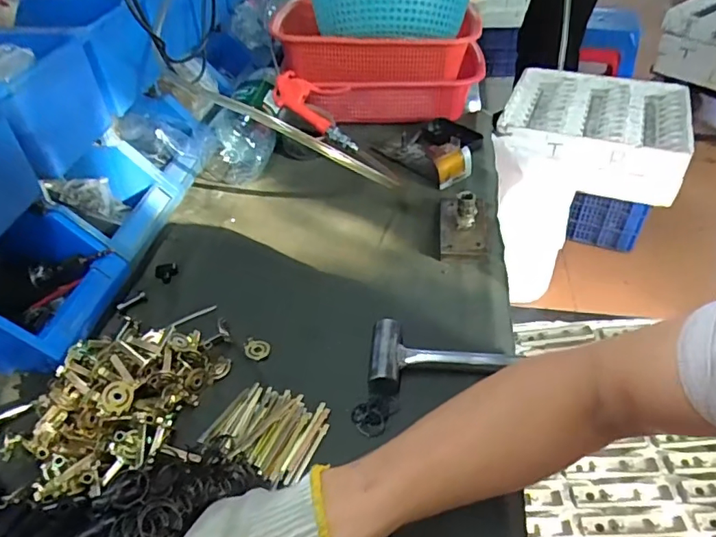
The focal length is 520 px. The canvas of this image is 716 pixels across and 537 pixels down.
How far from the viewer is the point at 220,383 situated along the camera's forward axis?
21.30 inches

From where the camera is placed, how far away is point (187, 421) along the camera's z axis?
1.659ft

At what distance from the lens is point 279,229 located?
73.4cm

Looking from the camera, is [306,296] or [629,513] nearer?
[306,296]

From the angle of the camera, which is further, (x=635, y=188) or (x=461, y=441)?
(x=635, y=188)

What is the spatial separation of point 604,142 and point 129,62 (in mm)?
1319

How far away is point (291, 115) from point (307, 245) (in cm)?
25.7

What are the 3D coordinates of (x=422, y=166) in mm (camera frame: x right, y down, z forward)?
(102, -162, 827)

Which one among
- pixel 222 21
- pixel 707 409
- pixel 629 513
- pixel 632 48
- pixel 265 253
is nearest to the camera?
pixel 707 409

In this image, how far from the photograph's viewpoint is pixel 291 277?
0.661m

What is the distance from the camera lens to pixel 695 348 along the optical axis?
0.315 metres

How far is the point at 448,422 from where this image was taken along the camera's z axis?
364mm

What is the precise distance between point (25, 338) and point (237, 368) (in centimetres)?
20.8

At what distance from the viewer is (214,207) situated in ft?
2.591

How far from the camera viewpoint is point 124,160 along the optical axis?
0.713 m

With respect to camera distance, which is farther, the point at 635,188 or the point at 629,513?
the point at 635,188

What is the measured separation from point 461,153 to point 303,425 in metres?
0.481

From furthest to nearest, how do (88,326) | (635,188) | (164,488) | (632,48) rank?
(632,48), (635,188), (88,326), (164,488)

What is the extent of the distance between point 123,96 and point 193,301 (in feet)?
0.957

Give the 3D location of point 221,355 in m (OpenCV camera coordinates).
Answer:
(-0.146, 0.094, 0.558)

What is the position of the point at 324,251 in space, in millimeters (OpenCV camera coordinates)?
(-44, -22, 694)

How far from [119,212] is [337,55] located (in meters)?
0.439

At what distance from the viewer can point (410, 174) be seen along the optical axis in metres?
0.811
